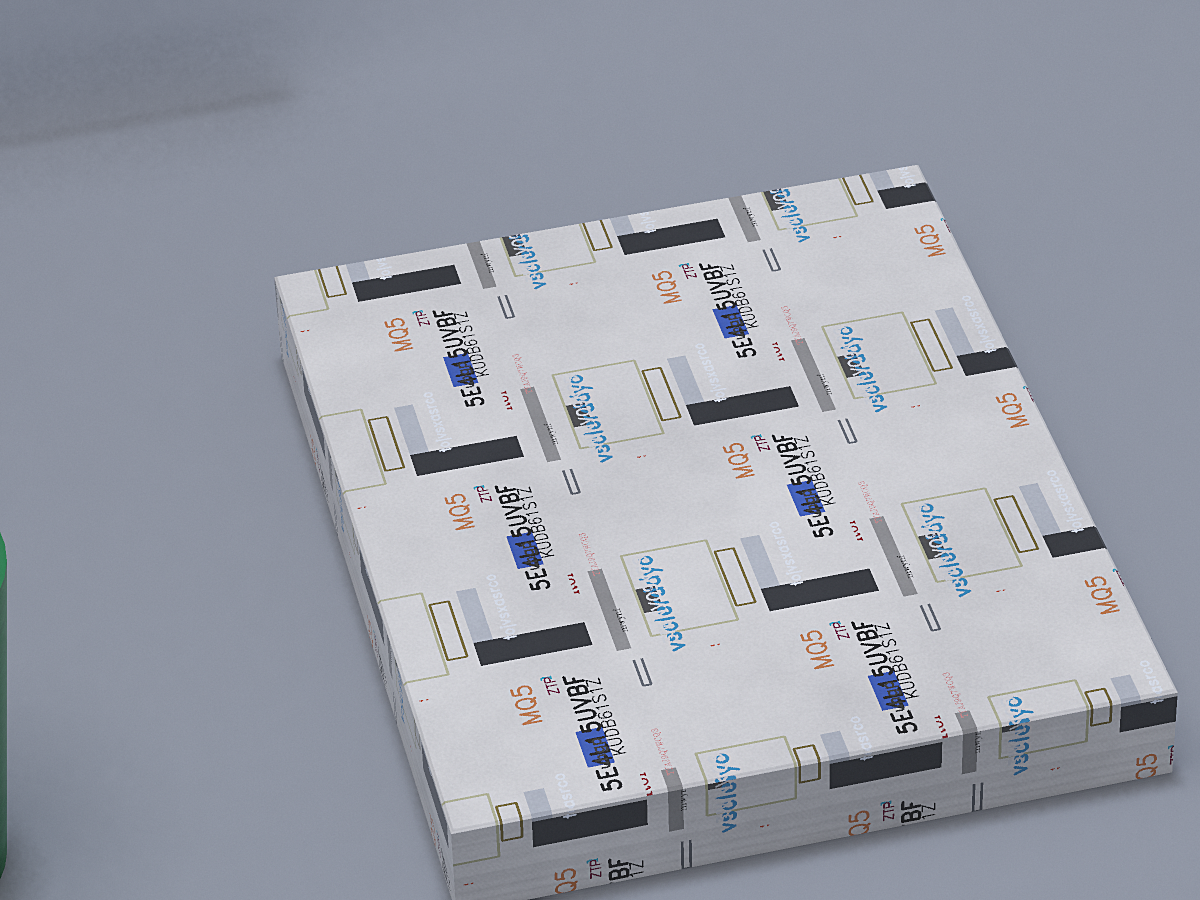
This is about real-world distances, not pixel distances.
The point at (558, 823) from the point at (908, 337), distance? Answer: around 0.2 m
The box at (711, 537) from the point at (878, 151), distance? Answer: around 0.2 m
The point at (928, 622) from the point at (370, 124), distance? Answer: around 0.3 m
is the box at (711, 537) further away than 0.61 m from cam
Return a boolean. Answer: true
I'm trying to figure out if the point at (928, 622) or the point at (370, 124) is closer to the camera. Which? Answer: the point at (928, 622)
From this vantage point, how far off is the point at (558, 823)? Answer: around 1.2 m
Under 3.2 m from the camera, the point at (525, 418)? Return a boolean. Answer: true
